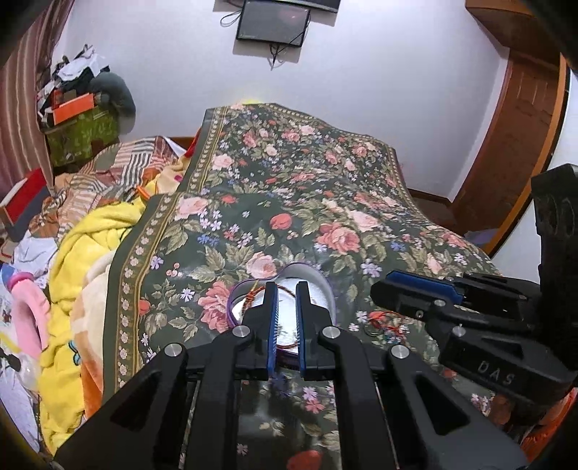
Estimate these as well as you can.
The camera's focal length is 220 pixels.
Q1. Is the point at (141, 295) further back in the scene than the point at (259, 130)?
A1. No.

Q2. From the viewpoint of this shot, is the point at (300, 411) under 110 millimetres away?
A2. No.

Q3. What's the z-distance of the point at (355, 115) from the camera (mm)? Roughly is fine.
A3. 1403 millimetres.

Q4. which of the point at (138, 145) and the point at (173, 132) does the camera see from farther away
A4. The point at (173, 132).

